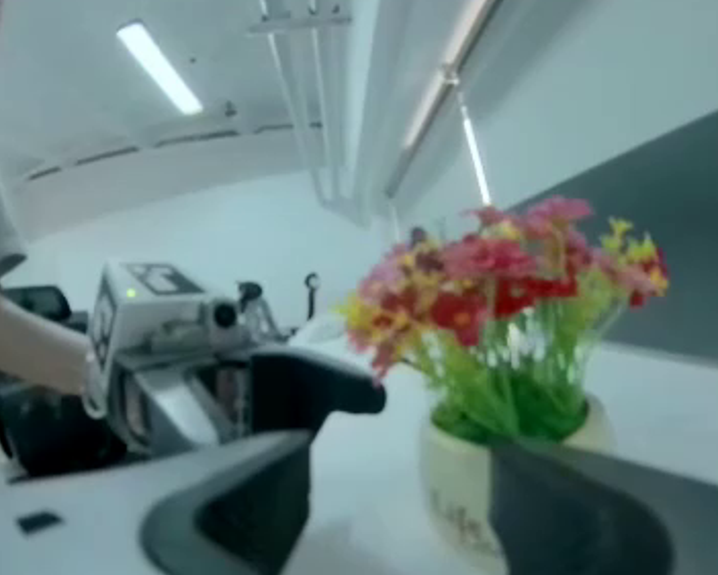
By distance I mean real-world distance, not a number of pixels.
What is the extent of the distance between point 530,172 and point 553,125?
16.5 cm

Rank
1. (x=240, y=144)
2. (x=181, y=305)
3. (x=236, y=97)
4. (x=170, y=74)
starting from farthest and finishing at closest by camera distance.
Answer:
1. (x=240, y=144)
2. (x=236, y=97)
3. (x=170, y=74)
4. (x=181, y=305)

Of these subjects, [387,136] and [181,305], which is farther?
[387,136]

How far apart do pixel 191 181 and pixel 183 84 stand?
62.59 inches

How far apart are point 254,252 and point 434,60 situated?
2.874m

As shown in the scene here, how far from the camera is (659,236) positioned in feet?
0.801

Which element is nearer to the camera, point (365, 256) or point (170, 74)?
point (170, 74)

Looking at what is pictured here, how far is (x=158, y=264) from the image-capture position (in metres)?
0.224

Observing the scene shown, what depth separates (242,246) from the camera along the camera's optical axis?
347.9 centimetres

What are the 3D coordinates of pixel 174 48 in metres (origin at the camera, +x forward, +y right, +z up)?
(2.074, -1.611, 2.019)

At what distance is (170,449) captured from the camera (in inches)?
4.71

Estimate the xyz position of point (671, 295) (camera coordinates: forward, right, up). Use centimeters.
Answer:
(24.5, 34.7, -0.8)

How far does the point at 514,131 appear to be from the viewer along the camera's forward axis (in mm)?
836

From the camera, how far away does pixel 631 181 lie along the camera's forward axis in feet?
0.866

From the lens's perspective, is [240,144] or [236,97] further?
[240,144]

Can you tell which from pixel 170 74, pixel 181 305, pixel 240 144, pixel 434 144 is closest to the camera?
pixel 181 305

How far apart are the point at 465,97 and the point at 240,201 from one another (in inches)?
120.38

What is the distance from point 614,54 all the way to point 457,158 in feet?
2.989

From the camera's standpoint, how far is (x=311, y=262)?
3.496 m

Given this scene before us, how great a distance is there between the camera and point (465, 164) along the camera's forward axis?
1249 millimetres

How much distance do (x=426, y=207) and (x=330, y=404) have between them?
1891 mm

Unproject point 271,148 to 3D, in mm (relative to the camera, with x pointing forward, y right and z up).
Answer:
(3604, -1104, 1708)

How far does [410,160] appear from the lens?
79.44 inches
